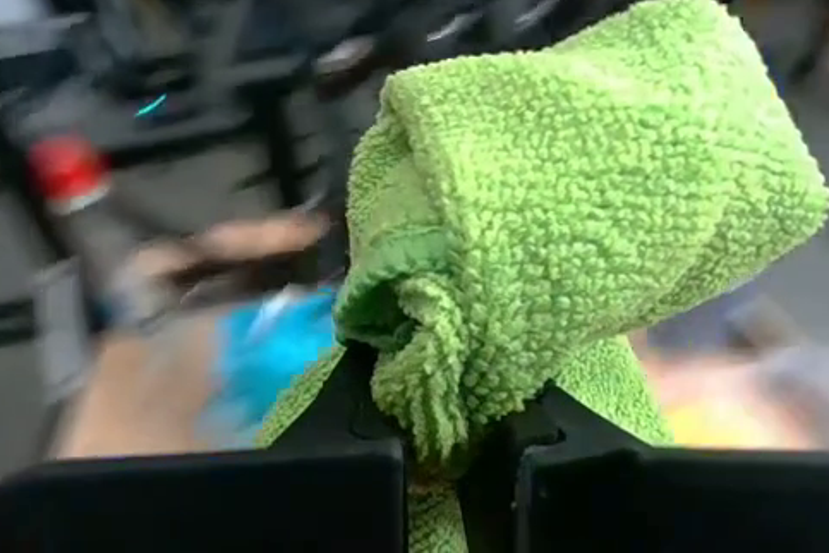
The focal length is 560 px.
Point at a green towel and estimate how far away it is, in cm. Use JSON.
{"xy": [587, 181], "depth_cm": 7.7}
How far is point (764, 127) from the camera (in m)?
0.083
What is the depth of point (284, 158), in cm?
113.4
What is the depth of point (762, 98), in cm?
8.4
